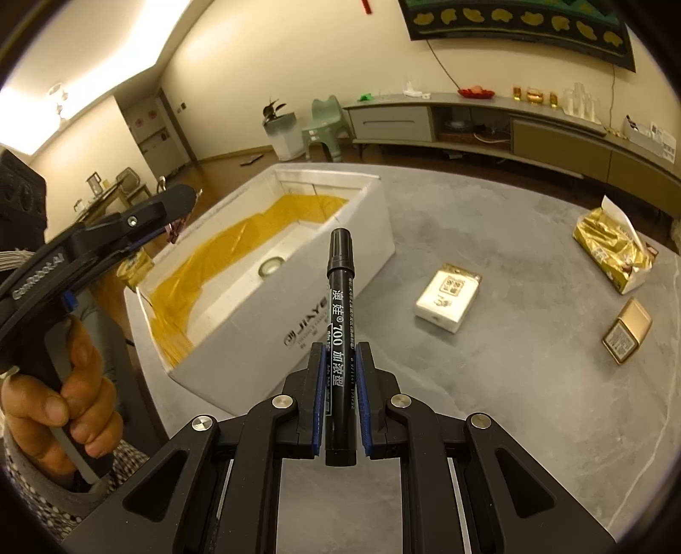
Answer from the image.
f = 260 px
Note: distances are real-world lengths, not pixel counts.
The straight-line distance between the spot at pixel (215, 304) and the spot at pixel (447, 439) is 42.1 centimeters.
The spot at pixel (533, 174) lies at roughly 114.4 centimeters from the camera.
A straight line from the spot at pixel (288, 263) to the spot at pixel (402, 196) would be 33.4 centimeters long.
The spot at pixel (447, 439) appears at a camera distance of 6.4 centimeters.
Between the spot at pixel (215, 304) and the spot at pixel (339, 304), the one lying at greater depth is the spot at pixel (215, 304).
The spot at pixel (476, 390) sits 21.1 centimeters from the camera.
